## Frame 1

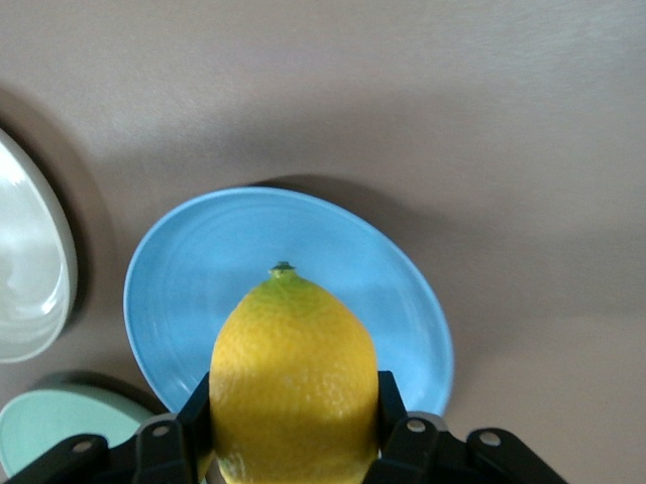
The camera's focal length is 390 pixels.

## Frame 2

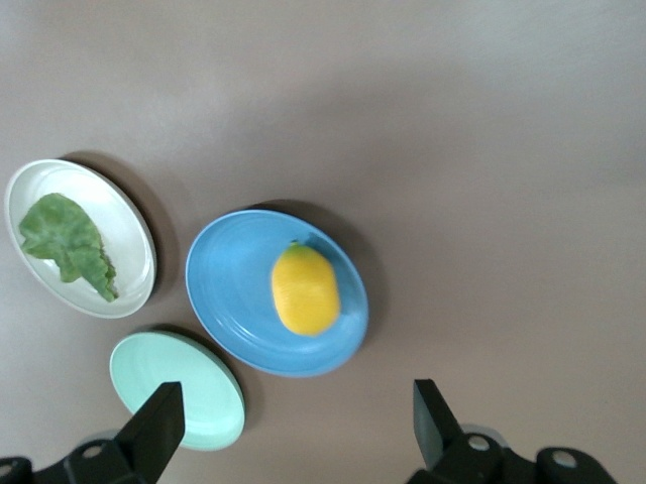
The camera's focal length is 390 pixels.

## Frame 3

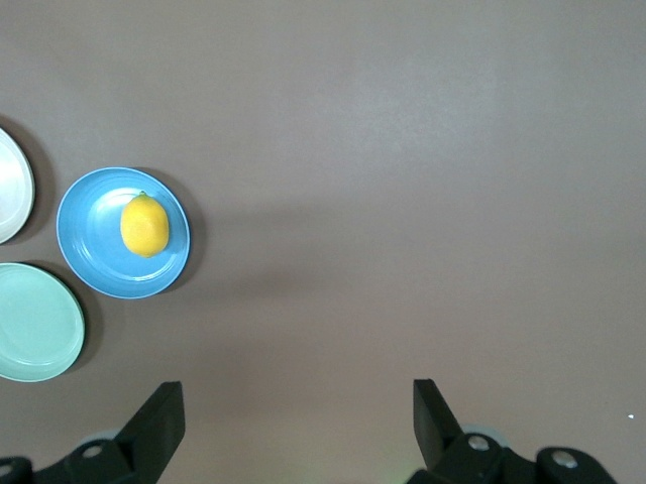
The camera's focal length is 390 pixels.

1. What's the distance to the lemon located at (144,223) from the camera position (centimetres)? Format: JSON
{"answer_cm": 52.4}
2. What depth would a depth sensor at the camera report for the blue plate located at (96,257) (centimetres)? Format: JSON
{"answer_cm": 59.6}
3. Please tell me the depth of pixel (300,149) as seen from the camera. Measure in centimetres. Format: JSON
{"answer_cm": 56.5}
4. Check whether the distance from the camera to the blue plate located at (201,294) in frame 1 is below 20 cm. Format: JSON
{"answer": false}
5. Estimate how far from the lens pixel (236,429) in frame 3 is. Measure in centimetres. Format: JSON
{"answer_cm": 66.4}
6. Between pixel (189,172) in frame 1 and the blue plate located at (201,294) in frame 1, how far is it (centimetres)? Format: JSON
{"answer_cm": 7.7}
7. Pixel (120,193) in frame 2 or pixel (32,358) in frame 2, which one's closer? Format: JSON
{"answer": "pixel (120,193) in frame 2"}
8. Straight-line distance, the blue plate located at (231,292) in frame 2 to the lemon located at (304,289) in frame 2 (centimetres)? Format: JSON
{"answer_cm": 13.1}
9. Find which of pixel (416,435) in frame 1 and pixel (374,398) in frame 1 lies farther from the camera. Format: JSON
{"answer": "pixel (374,398) in frame 1"}
